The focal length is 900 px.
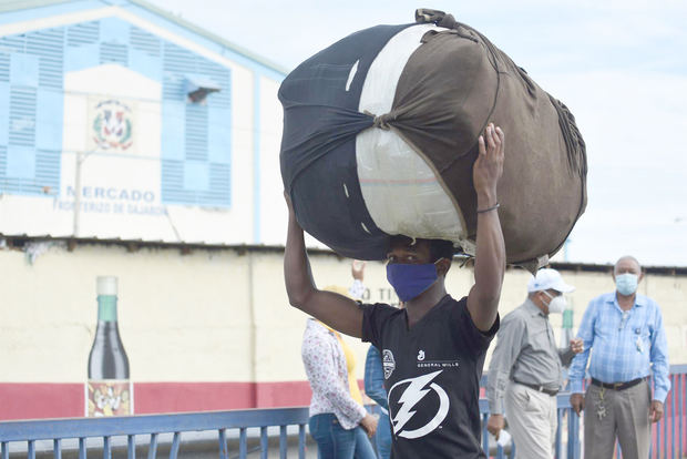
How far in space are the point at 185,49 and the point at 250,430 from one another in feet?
89.7

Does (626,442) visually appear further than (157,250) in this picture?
No

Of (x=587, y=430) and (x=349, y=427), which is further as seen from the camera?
(x=587, y=430)

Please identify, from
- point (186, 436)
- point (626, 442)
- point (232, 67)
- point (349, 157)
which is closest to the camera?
point (349, 157)

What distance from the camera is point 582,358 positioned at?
7.98m

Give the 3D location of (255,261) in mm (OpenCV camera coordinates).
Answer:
(-1269, 455, 13000)

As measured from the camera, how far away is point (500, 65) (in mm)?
3439

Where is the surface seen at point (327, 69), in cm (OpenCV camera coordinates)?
(-6, -63, 355)

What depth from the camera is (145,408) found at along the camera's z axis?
1227 centimetres

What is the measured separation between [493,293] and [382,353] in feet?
2.36

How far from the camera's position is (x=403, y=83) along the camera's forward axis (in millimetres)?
3314

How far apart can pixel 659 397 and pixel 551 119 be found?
4.71 metres

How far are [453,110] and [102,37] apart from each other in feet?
94.1

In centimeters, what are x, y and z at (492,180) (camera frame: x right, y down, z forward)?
(53, -18, 322)

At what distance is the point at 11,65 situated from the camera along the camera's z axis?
28547 millimetres

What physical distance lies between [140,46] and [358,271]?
24.0 meters

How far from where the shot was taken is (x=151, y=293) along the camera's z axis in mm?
12383

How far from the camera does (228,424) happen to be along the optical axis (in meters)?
5.67

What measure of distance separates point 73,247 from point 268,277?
2.75 meters

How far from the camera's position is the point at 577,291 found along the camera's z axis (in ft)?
51.7

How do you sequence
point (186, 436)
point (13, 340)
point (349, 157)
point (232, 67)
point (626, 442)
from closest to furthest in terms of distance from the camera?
point (349, 157)
point (186, 436)
point (626, 442)
point (13, 340)
point (232, 67)

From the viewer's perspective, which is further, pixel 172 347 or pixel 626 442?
pixel 172 347

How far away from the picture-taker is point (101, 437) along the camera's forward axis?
5.29 meters
